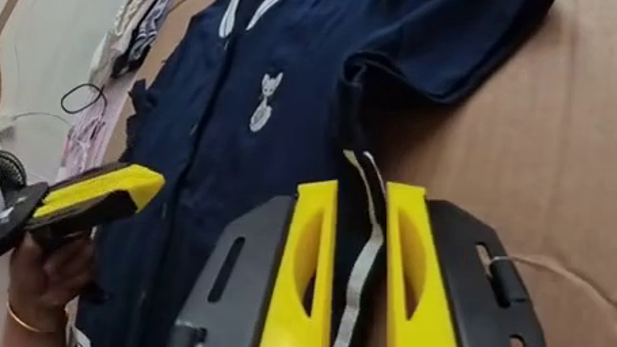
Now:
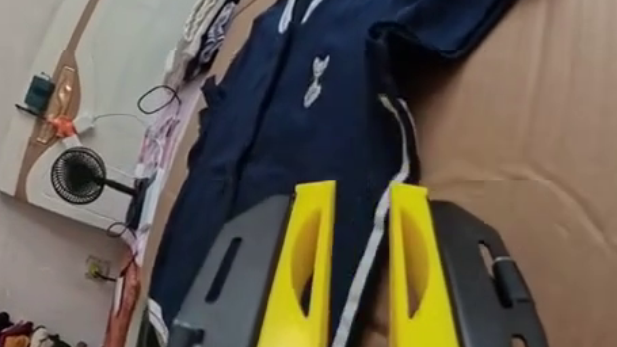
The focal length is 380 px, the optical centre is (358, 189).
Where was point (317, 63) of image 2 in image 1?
[267, 80]
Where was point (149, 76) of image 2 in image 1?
[74, 72]
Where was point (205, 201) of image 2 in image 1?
[136, 226]
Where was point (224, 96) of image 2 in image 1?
[155, 103]
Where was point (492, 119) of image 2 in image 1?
[502, 185]
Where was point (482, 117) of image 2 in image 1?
[488, 180]
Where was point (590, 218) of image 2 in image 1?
out of view
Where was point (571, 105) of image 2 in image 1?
[602, 181]
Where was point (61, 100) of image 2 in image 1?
out of view
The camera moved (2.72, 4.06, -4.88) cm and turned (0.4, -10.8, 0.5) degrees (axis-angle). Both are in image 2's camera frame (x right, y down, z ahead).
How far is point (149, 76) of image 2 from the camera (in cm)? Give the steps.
Match in image 1: (74, 72)
Lens distortion: too large to triangulate
Depth by eye: about 149.9 cm
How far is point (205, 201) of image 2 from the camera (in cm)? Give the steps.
Match in image 1: (136, 226)
Lens distortion: too large to triangulate
Depth by eye: about 60.8 cm
